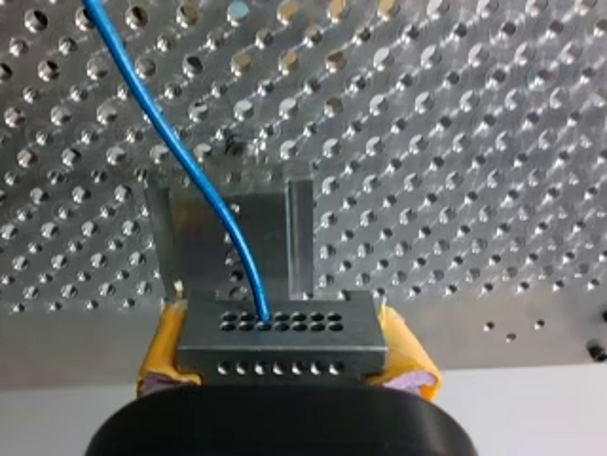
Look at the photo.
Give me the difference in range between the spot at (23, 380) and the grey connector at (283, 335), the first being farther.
Taking the grey connector at (283, 335) as the reference, the spot at (23, 380) is farther away by 23.0 cm.

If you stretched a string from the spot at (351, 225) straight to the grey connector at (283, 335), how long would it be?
Straight-line distance, the spot at (351, 225) to the grey connector at (283, 335): 18.5 cm.

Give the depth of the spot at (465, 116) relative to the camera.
The spot at (465, 116) appears at a camera distance of 26.5 cm.

